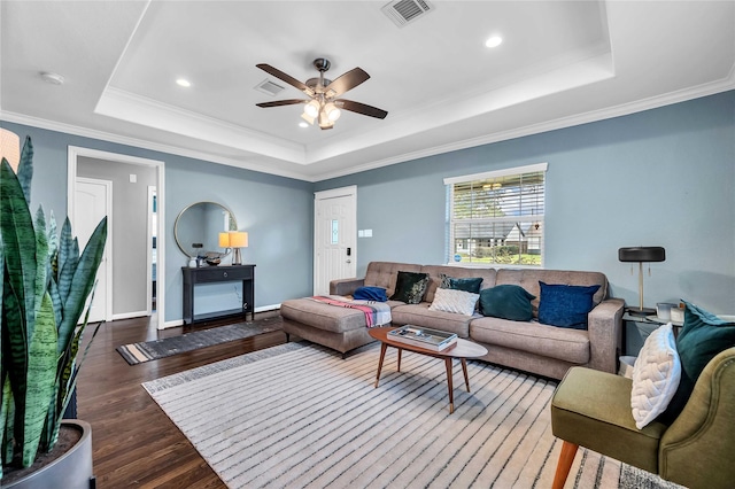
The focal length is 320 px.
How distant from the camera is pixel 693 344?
130 cm

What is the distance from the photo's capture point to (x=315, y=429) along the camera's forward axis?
6.45ft

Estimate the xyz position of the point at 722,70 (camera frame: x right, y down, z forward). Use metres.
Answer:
(2.76, -1.35, 2.47)

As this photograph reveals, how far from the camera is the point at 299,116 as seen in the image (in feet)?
13.1

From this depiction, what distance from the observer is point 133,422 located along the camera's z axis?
205cm

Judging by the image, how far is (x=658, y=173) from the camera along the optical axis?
2.93 metres

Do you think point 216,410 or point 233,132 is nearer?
point 216,410

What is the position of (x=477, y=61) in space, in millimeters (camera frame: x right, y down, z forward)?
(956, -1597, 2773)

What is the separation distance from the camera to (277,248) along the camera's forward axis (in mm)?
5641

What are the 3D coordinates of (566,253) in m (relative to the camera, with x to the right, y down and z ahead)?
(2.13, 0.09, 3.39)

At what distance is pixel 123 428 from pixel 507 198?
407cm

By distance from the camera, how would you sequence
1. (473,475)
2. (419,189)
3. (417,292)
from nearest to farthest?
(473,475) < (417,292) < (419,189)

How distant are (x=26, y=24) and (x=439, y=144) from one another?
3819mm

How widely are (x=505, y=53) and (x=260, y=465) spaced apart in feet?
11.1

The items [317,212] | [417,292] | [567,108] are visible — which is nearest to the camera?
[567,108]

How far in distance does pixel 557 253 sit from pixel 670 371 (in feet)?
8.01

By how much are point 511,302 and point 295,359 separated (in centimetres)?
218

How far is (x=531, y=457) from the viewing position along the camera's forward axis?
173 centimetres

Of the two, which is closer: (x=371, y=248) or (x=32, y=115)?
(x=32, y=115)

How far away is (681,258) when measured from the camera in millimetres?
2803

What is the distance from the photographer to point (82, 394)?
240cm

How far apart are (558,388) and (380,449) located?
1.00m

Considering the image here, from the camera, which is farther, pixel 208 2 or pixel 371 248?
pixel 371 248
